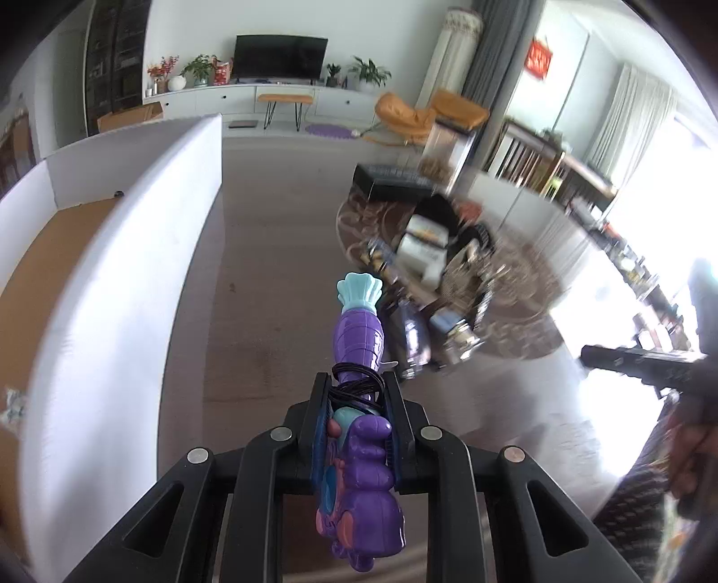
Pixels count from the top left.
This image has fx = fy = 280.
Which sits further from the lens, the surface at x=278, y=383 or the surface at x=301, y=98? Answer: the surface at x=301, y=98
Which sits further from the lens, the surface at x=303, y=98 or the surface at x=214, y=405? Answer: the surface at x=303, y=98
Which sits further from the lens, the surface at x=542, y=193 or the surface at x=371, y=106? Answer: the surface at x=371, y=106
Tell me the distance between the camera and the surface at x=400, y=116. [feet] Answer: 5.6 feet
